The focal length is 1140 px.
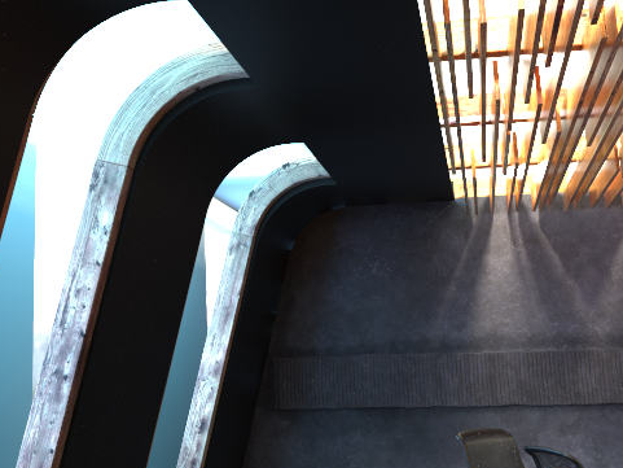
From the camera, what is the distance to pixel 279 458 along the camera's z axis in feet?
34.2

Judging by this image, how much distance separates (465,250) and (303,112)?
4.29 m

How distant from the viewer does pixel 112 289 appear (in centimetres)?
583

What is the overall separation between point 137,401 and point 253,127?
67.7 inches

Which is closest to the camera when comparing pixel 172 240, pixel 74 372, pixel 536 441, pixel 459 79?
pixel 74 372

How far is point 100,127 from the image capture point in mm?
9031

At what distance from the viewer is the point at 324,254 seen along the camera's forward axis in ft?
34.6

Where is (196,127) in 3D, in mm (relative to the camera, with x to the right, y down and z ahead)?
(-629, -577, 6183)

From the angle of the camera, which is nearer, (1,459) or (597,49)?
(597,49)

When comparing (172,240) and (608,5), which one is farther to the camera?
(172,240)

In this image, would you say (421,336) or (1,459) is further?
(421,336)

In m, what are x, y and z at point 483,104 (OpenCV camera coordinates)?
(0.88, -0.66, 5.85)

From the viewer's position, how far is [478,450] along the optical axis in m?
7.67

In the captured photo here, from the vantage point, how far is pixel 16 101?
4.22 meters

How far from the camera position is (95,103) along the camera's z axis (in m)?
8.20

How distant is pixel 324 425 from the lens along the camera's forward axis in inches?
409

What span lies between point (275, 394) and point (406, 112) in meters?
4.57

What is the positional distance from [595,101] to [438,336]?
4.66m

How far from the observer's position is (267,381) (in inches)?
413

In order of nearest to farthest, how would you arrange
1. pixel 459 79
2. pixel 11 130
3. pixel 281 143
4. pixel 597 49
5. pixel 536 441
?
pixel 11 130
pixel 597 49
pixel 281 143
pixel 459 79
pixel 536 441

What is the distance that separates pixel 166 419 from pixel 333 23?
21.6 feet

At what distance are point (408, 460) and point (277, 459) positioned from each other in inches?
44.9

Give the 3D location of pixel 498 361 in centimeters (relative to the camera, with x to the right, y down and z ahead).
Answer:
(159, 107, 1021)
